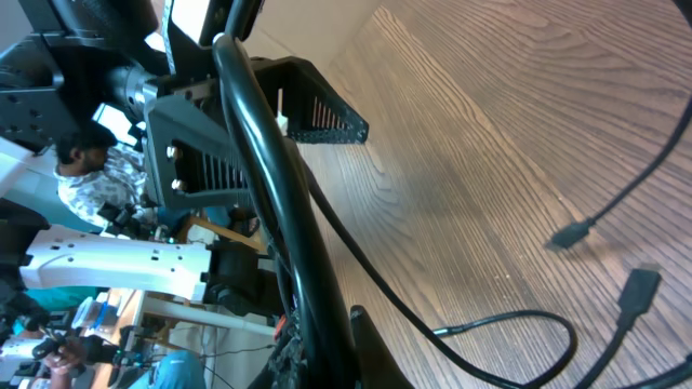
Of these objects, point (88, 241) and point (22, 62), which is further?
point (88, 241)

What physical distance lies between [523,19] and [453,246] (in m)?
0.312

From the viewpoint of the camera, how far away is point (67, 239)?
425 mm

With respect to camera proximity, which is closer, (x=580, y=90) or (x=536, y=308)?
(x=536, y=308)

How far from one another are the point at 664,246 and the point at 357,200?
37.9 cm

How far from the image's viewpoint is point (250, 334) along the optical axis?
6.863 ft

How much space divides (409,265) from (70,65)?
0.376 metres

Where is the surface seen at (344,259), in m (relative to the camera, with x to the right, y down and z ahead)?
(0.001, 0.102, 0.533)

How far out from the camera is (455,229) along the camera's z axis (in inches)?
15.82

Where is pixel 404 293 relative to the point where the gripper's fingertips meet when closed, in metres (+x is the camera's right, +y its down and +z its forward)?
(0.074, 0.086, 0.326)

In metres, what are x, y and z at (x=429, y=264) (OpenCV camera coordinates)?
(0.101, 0.083, 0.411)

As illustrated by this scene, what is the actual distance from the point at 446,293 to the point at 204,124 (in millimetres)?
305

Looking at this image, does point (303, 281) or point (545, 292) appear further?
point (545, 292)

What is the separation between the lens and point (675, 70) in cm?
29.7

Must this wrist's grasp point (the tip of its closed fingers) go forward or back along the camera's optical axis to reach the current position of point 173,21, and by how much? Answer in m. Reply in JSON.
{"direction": "forward", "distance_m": 0.106}

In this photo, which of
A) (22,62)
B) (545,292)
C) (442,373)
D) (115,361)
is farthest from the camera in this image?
(115,361)

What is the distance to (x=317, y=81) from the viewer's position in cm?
25.7

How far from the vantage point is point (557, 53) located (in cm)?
39.3

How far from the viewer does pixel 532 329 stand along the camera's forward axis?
0.985ft

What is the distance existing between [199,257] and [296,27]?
591mm

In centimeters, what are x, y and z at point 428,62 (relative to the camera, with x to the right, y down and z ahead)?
(14.0, -21.5, 57.6)

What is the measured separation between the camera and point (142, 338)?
1.409 metres

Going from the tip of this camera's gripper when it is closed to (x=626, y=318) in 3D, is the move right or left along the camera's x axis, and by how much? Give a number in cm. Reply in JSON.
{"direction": "right", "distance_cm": 20.8}

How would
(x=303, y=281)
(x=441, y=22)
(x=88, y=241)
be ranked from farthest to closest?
1. (x=441, y=22)
2. (x=88, y=241)
3. (x=303, y=281)

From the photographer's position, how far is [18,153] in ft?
0.896

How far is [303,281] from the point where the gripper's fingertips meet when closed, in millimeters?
31

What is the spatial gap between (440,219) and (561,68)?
0.695 ft
